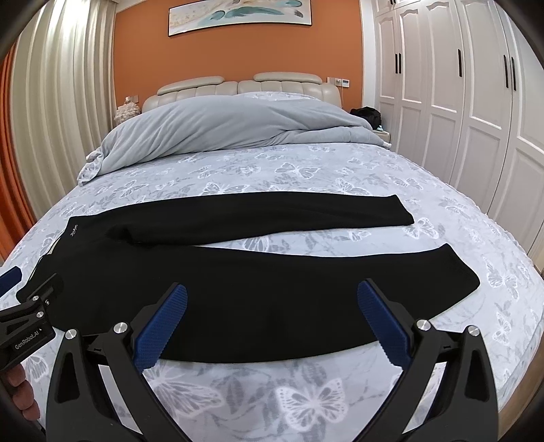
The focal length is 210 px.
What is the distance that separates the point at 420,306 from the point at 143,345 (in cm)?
32.0

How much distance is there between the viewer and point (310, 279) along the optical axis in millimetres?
279

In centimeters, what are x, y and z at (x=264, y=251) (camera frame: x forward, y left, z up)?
(34.7, 1.1, -5.1)

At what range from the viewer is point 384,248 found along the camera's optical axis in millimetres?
339

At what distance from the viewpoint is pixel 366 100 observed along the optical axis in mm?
1880

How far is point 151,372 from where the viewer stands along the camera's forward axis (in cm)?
16.4

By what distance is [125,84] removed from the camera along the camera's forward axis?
1521mm

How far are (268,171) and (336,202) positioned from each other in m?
0.286

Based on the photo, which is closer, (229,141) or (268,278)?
(268,278)

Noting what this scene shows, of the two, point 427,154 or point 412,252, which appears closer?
point 412,252

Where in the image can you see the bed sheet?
[306, 401]

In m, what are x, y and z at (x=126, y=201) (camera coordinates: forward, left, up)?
(0.533, 0.446, 0.060)

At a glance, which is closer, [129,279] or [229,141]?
[129,279]

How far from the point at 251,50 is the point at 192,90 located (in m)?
0.701

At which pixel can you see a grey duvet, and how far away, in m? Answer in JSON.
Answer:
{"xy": [221, 129], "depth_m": 0.867}

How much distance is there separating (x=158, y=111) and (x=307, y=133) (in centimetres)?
77.3

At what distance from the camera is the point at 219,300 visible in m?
0.254

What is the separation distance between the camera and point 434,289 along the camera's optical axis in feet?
0.793

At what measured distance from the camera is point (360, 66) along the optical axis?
1663 mm
